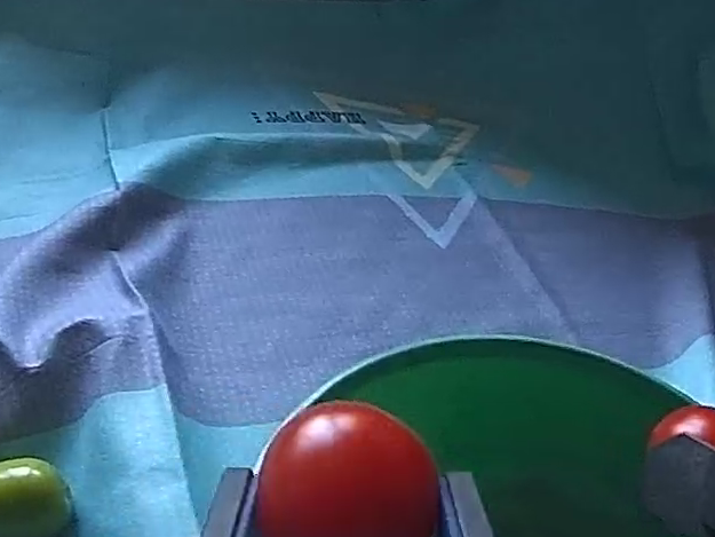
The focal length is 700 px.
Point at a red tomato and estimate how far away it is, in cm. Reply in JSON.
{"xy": [350, 499], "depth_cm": 10.4}
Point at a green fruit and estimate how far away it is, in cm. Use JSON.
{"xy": [20, 499], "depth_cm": 22.5}
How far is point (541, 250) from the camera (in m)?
0.459
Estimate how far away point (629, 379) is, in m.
0.258
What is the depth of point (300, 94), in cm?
53.6
